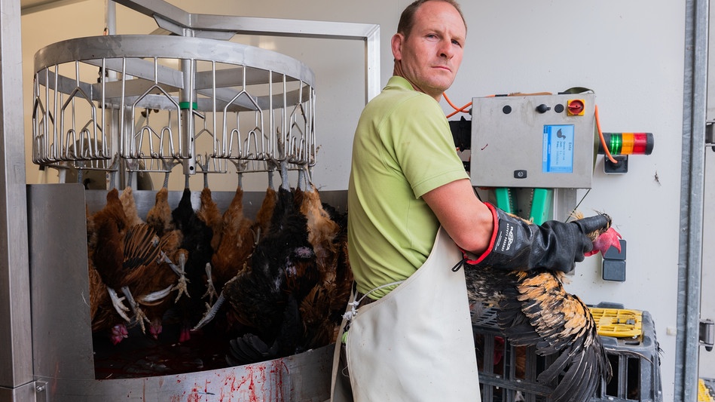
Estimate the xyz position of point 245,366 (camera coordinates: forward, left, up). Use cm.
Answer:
(123, 29, -42)

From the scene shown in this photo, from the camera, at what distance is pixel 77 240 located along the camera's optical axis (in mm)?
1061

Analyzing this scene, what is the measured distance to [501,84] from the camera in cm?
220

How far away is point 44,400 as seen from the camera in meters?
1.13

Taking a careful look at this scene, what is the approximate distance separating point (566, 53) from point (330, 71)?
121cm

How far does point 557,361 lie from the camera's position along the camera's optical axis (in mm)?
1170

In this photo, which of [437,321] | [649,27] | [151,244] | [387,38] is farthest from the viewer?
[387,38]

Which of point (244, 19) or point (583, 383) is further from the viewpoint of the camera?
point (244, 19)

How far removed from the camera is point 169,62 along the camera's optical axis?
10.9 feet

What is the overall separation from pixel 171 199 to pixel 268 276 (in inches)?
30.5

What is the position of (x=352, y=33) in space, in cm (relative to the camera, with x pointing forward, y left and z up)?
(185, 2, 65)

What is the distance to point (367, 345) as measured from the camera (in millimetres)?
1098

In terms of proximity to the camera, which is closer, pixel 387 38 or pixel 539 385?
pixel 539 385

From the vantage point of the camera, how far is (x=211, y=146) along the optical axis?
3.06 m

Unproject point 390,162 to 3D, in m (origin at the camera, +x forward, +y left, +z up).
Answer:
(1.06, -0.07, 0.09)

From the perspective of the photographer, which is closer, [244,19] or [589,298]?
[244,19]

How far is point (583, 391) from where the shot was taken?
3.77 ft

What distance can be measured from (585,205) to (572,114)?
531 millimetres

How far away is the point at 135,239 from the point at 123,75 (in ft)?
1.91

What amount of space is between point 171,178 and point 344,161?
1332mm

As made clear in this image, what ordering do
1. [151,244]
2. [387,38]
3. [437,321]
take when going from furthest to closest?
[387,38], [151,244], [437,321]

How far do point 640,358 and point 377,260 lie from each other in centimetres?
76

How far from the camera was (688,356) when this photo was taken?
1.85 metres
